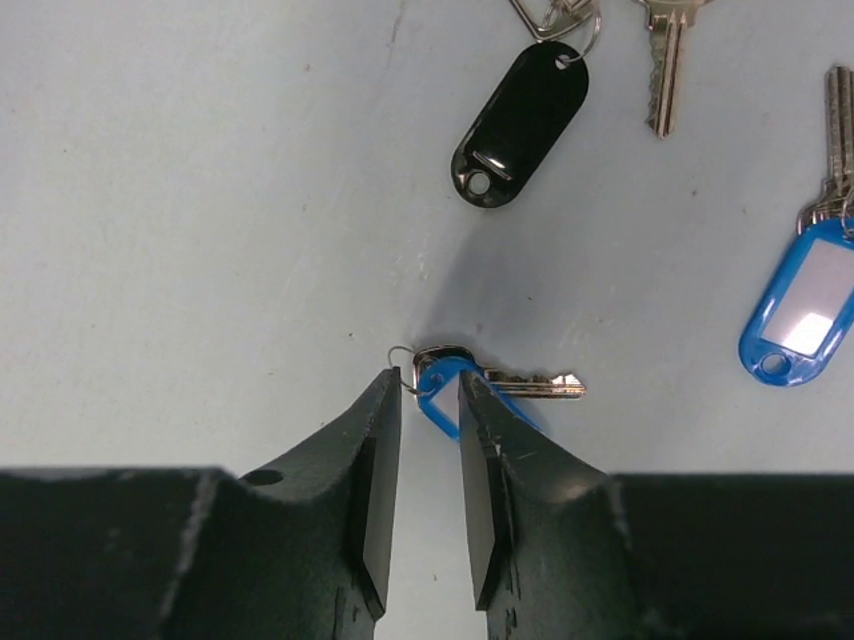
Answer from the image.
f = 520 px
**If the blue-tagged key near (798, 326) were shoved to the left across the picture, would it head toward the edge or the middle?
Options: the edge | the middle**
the middle

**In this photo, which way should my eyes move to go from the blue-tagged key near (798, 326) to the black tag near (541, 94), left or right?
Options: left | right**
left

